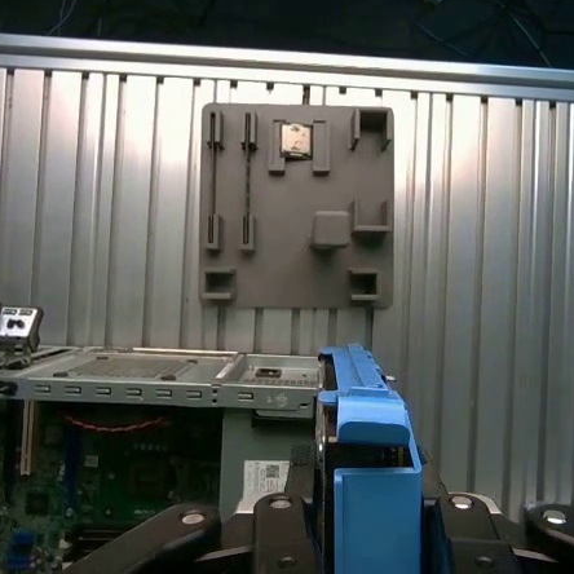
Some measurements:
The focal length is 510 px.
Q: Is the flat grey plastic fixture plate at pixel column 295, row 251 skinnier than 38 centimeters? Format: JSON
A: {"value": true}
Q: Against the bright blue plastic carrier at pixel column 369, row 472, is the flat grey plastic fixture plate at pixel column 295, row 251 down or up in the picture? Format: JSON
A: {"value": "up"}
Q: Is the bright blue plastic carrier at pixel column 369, row 472 a place that the flat grey plastic fixture plate at pixel column 295, row 251 reaches by moving closer to the camera or farther from the camera? Format: JSON
A: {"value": "closer"}
